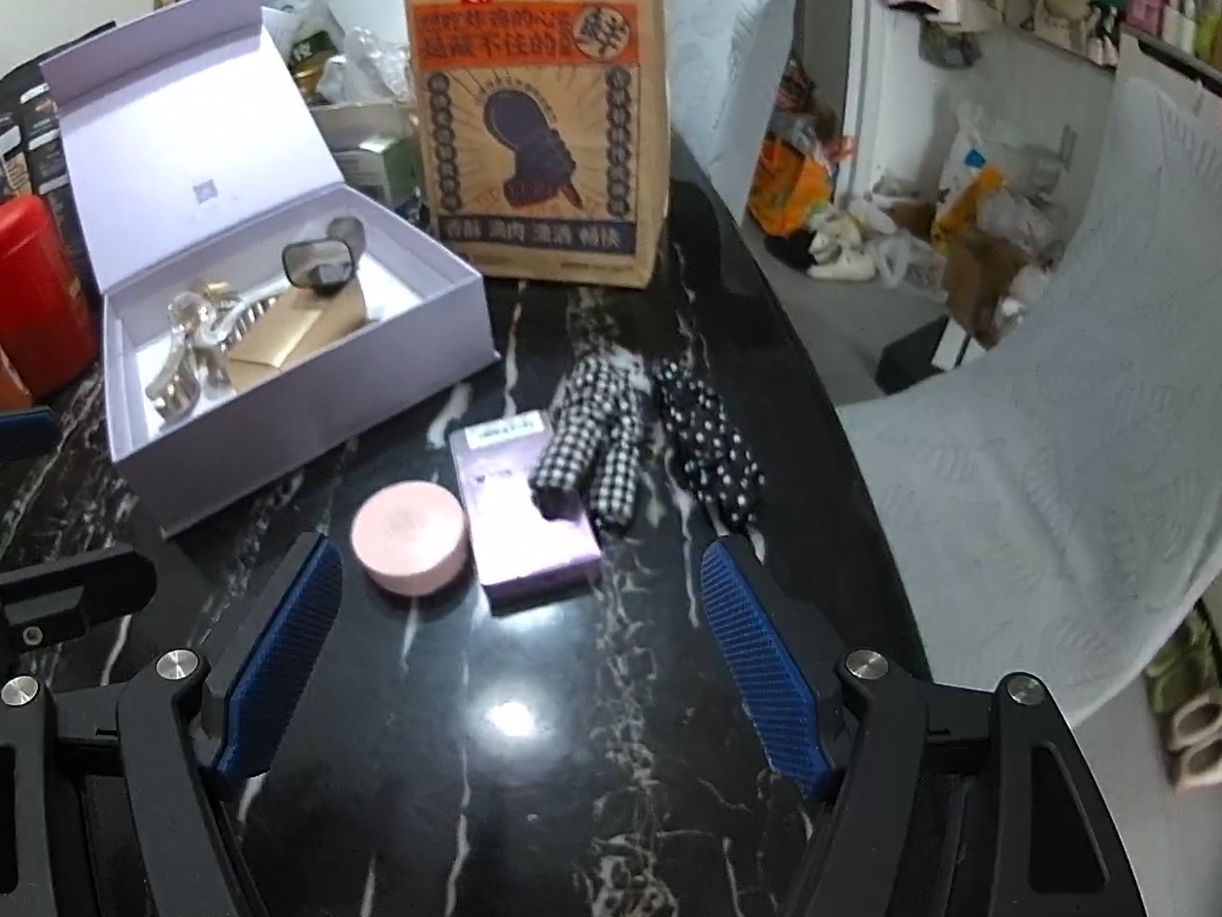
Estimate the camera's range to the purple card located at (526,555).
roughly 9.3 in
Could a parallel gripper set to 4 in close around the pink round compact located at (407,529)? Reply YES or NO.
YES
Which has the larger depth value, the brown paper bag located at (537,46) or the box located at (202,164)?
the box
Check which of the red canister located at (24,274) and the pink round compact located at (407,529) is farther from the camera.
the red canister
